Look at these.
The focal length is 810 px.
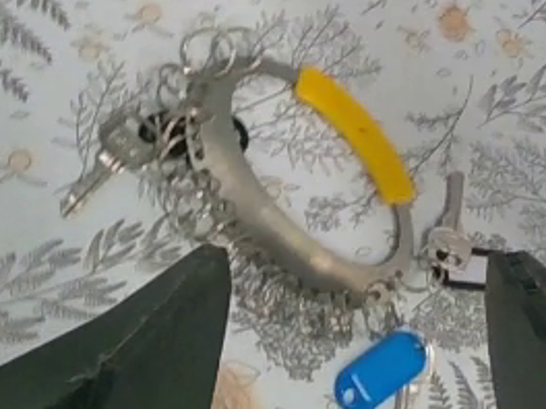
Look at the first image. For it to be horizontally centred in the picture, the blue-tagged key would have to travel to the left.
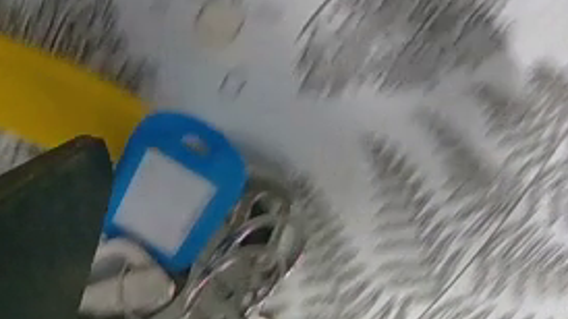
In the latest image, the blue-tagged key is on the left.
